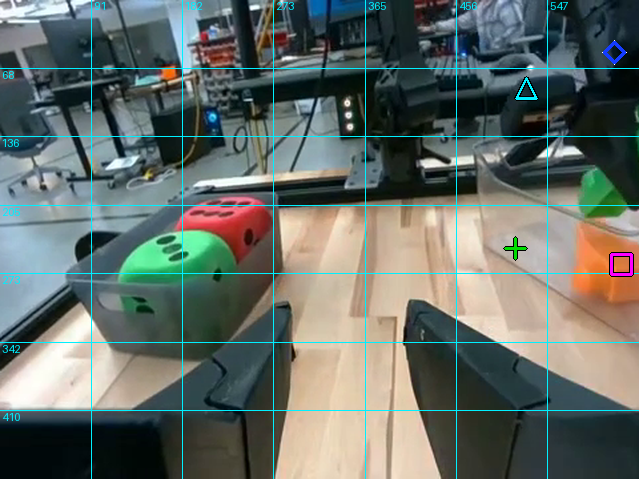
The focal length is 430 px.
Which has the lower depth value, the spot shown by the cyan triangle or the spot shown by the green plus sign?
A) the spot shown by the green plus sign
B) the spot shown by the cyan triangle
B

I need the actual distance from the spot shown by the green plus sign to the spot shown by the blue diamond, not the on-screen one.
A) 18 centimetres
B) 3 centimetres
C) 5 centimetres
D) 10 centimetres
A

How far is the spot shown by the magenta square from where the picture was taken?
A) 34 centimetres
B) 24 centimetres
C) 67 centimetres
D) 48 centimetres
A

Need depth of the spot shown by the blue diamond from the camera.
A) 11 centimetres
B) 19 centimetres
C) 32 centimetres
C

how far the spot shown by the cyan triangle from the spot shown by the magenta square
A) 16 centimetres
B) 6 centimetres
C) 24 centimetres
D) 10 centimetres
A

